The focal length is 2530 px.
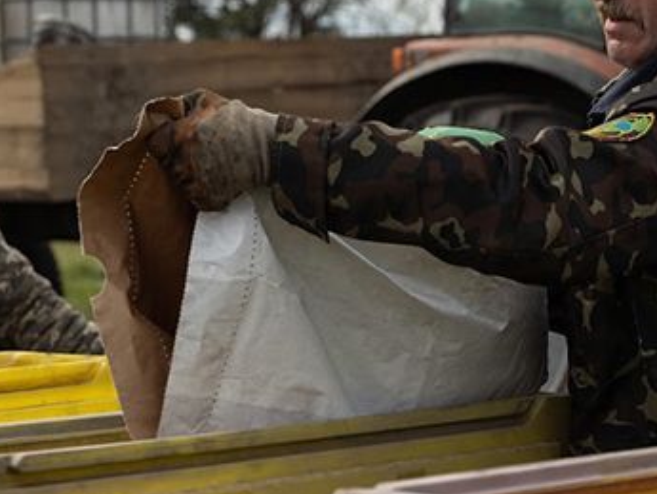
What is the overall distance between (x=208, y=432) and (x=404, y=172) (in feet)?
1.39

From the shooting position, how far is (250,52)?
35.0ft

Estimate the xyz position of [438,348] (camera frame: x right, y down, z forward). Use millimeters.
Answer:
(136, 124, 3122)

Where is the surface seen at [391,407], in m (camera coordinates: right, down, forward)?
(0.08, 0.20, 3.10)

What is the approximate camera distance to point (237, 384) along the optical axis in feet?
9.94

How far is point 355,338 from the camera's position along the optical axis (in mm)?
3080

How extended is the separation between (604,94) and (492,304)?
0.37 meters

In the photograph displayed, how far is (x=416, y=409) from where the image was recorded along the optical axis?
10.2 ft

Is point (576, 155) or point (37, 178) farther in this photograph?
point (37, 178)

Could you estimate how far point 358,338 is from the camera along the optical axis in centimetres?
308

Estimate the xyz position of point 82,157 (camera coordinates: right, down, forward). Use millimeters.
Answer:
(-1012, -369, 10412)

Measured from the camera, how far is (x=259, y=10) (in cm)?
2463

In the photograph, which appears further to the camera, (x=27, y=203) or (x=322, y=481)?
(x=27, y=203)

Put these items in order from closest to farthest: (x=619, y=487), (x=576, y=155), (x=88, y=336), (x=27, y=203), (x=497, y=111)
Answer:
(x=619, y=487) < (x=576, y=155) < (x=88, y=336) < (x=497, y=111) < (x=27, y=203)

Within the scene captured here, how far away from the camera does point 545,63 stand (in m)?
8.72

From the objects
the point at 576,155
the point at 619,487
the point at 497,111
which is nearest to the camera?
the point at 619,487

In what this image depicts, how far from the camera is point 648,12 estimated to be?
3273mm

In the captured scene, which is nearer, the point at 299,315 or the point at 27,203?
the point at 299,315

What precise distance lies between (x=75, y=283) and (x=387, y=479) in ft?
57.2

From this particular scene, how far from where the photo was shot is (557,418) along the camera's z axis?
3.19 metres

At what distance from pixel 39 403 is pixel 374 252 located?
880 millimetres

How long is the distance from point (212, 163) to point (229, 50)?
7756 mm

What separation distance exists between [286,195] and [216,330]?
0.22m
